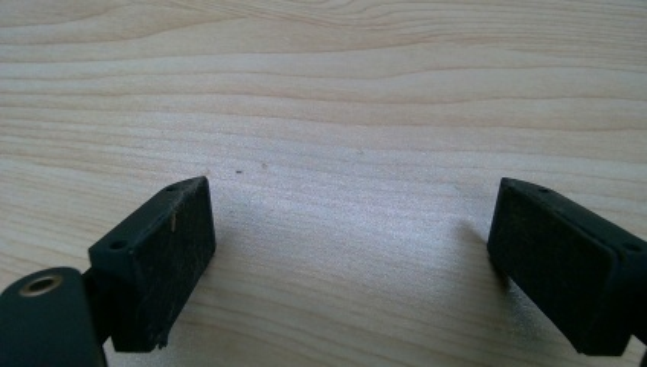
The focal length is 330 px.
**Question:** Is the camera closer to point x=202, y=279 than to point x=536, y=204?
1: No
2: Yes
**Answer:** 1

**Question:** Give the 3D distance separating point x=409, y=294 and point x=202, y=279.
1: 0.125 m
2: 0.060 m
3: 0.014 m
4: 0.028 m
**Answer:** 2

**Question:** Point x=174, y=84 and point x=409, y=294: which is further from the camera?
1: point x=174, y=84
2: point x=409, y=294
**Answer:** 1

**Question:** What depth does the camera see point x=395, y=272 at?
1: 0.025 m
2: 0.096 m
3: 0.049 m
4: 0.013 m
**Answer:** 2

